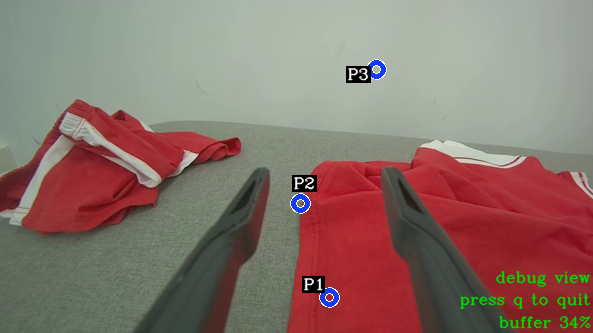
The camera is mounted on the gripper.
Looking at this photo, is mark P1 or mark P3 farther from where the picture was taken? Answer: mark P3
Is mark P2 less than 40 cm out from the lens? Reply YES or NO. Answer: YES
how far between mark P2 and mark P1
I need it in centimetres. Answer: 10.4 cm
